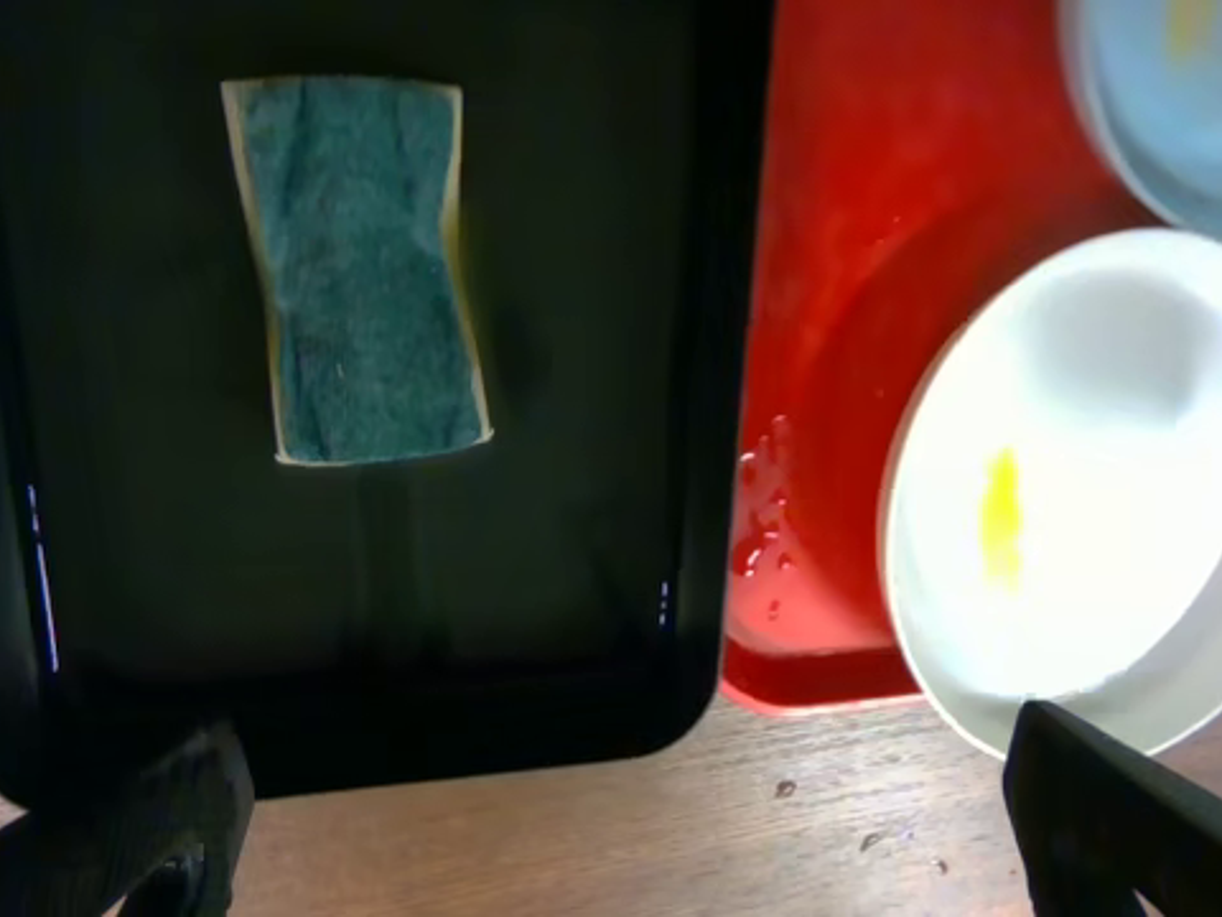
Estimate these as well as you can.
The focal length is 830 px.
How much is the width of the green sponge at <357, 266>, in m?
Approximately 0.047 metres.

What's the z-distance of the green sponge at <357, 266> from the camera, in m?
Its depth is about 0.200 metres.

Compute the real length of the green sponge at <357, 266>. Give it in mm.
Roughly 92 millimetres at its longest.

